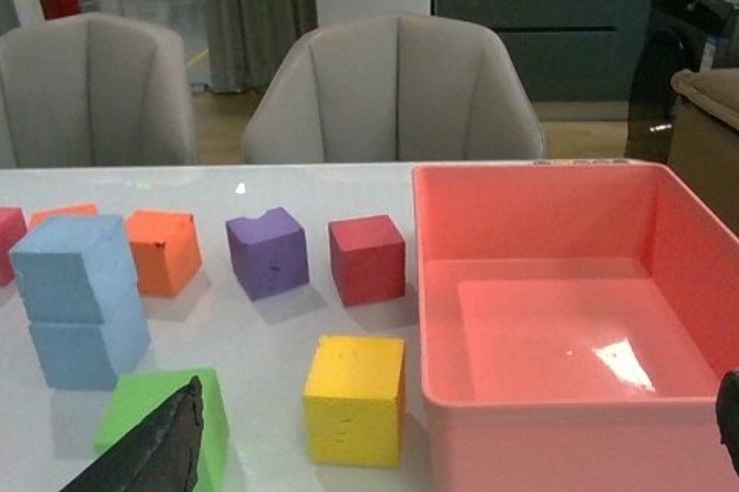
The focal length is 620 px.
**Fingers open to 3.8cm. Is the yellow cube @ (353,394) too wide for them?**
yep

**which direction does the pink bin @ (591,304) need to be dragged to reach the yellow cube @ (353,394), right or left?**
left

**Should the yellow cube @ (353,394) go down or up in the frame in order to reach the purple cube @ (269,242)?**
up

